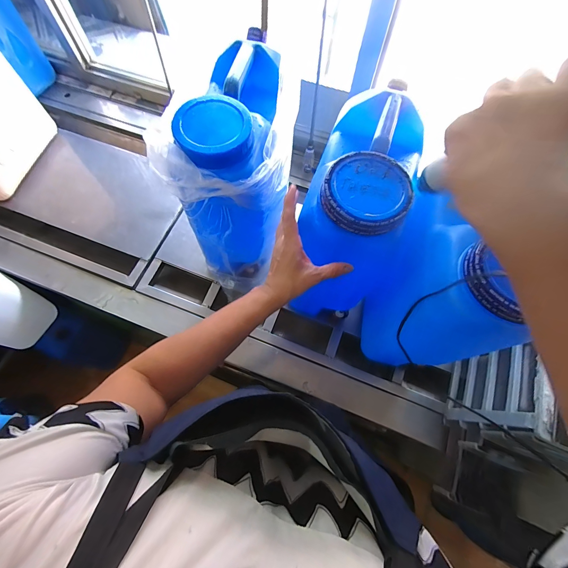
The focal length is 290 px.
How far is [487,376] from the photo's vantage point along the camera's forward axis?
61.6cm

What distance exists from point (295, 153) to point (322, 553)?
932 millimetres

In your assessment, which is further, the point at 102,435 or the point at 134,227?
the point at 134,227

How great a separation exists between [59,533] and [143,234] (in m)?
0.828

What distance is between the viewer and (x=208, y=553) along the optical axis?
0.510 feet

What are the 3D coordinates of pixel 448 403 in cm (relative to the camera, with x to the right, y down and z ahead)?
(38.7, 28.4, 69.4)

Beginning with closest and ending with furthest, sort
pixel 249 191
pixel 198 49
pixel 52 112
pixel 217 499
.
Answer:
pixel 217 499
pixel 249 191
pixel 52 112
pixel 198 49

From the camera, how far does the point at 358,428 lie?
1.282 meters

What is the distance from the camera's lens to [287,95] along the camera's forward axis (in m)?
0.536

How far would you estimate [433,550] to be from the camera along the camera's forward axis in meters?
0.211

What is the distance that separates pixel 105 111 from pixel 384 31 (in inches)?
42.41

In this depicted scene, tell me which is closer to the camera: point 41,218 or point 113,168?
point 41,218

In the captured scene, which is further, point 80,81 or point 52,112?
point 80,81

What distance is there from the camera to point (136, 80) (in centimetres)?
124.8

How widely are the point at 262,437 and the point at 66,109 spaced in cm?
144.2

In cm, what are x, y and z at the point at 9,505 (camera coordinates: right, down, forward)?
(-14.8, 12.0, 14.9)

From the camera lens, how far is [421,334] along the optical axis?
52.1 centimetres

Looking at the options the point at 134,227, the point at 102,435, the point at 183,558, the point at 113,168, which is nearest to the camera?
the point at 183,558

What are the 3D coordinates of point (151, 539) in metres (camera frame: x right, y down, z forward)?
(-0.073, 0.140, 0.153)

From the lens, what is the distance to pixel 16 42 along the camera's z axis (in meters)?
0.964

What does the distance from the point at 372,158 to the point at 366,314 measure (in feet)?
1.331

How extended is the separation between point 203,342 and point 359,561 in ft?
0.858

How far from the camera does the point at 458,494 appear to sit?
59.2 cm
